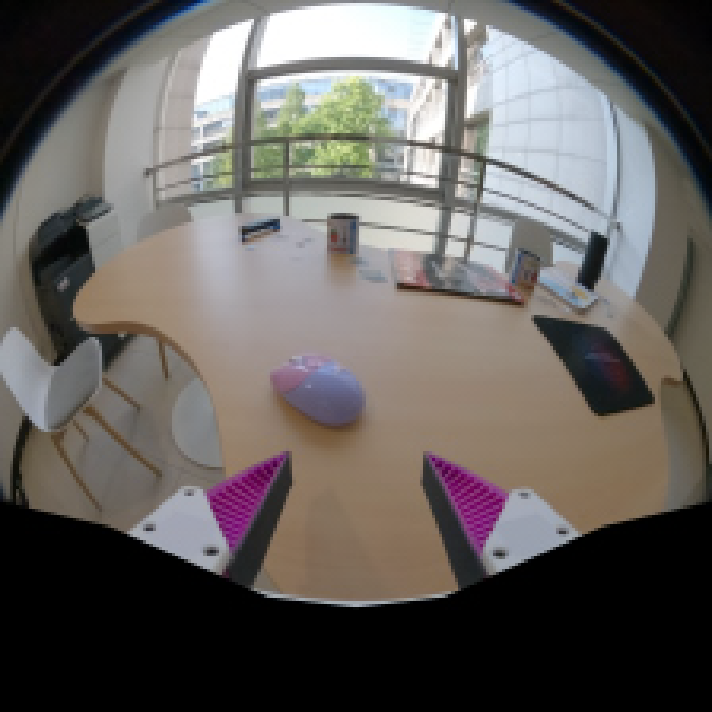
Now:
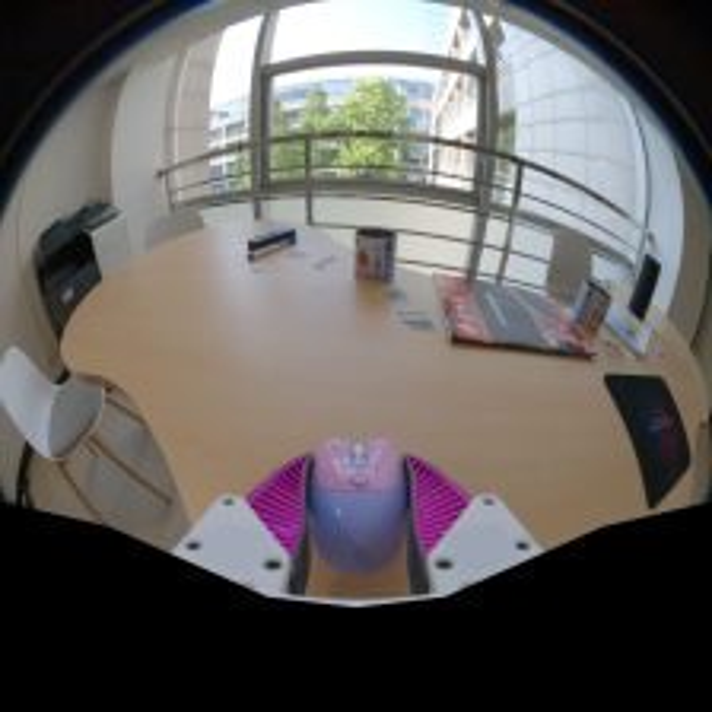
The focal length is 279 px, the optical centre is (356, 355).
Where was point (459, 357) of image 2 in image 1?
[403, 299]
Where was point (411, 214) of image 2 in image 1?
[382, 210]
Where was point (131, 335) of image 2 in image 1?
[148, 294]
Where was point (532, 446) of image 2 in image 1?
[457, 346]
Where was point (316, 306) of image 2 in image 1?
[298, 269]
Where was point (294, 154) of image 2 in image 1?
[270, 154]
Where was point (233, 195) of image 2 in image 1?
[219, 192]
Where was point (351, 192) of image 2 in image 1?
[325, 190]
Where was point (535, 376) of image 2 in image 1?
[464, 310]
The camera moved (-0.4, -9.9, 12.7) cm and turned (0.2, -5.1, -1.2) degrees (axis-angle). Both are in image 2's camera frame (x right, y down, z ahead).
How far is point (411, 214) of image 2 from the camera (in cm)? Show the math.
Same point in image 1: (382, 210)
Lens distortion: too large to triangulate
Depth by eye ≈ 157.8 cm
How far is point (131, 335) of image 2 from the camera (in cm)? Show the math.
Same point in image 1: (148, 294)
Lens distortion: too large to triangulate
Depth by eye ≈ 35.6 cm
